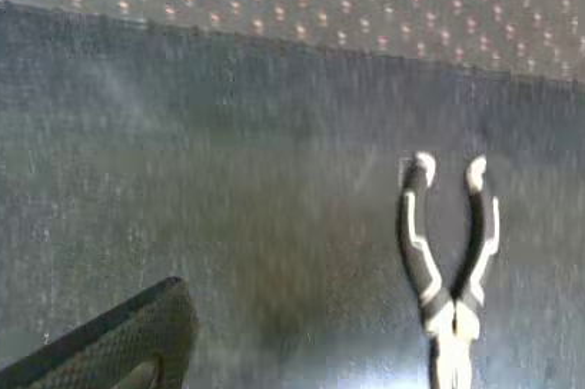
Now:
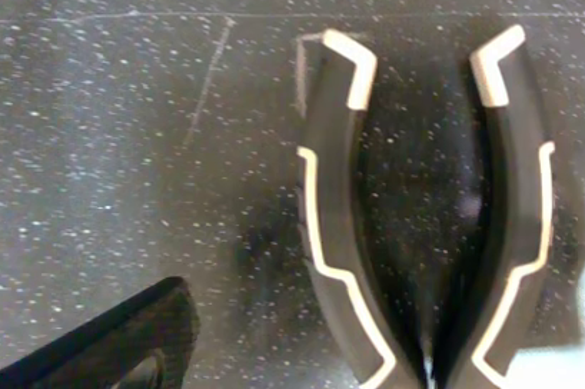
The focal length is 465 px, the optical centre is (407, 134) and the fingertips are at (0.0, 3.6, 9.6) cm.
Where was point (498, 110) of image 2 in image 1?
[479, 193]
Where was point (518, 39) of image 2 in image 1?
[484, 166]
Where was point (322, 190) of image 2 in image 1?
[416, 207]
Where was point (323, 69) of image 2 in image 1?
[417, 167]
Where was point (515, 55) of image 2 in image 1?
[484, 170]
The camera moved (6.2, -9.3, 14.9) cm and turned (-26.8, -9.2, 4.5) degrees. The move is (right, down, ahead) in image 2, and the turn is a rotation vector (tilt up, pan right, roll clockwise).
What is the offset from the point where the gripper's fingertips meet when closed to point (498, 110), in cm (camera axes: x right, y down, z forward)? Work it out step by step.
In image 1: (479, 193)
Lens distortion: small
Corrected for the turn = (479, 193) rotated by (26.8, 9.2, -4.5) degrees = (562, -44)
Parallax in y = -44 − 110 = -154 px
Pixels from centre = -44 − 134 = -178 px
Depth = (focal length × move down − pixels from centre × move ahead) ÷ parallax = (465 × (-9.3) − (-178) × 14.9) ÷ (-154) = (-4324.5 − (-2652.2)) ÷ (-154) = -1672.3 ÷ (-154) = 10.9 cm
Right of the camera = (x − centre x) × depth ÷ focal length = (498 − 407) × 10.9 ÷ 465 = 2.1 cm
Down from the camera = (y − centre y) × depth ÷ focal length = (110 − 134) × 10.9 ÷ 465 = -0.6 cm
Offset = (right, down, depth) − fingertips = (2.1, -0.6, 10.9) − (0.0, 3.6, 9.6) = (2.1, -4.2, 1.3) cm
Would the fingertips close on that exact spot? no
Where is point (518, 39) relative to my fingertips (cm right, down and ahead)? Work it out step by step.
In image 1: (484, 166)
Lens distortion: small
Corrected for the turn = (484, 166) rotated by (26.8, 9.2, -4.5) degrees = (569, -77)
Parallax in y = -77 − 39 = -116 px
Pixels from centre = -77 − 134 = -211 px
Depth = (focal length × move down − pixels from centre × move ahead) ÷ parallax = (465 × (-9.3) − (-211) × 14.9) ÷ (-116) = (-4324.5 − (-3143.9)) ÷ (-116) = -1180.6 ÷ (-116) = 10.2 cm
Right of the camera = (x − centre x) × depth ÷ focal length = (518 − 407) × 10.2 ÷ 465 = 2.4 cm
Down from the camera = (y − centre y) × depth ÷ focal length = (39 − 134) × 10.2 ÷ 465 = -2.1 cm
Offset = (right, down, depth) − fingertips = (2.4, -2.1, 10.2) − (0.0, 3.6, 9.6) = (2.4, -5.7, 0.6) cm
Would the fingertips close on that exact spot? no
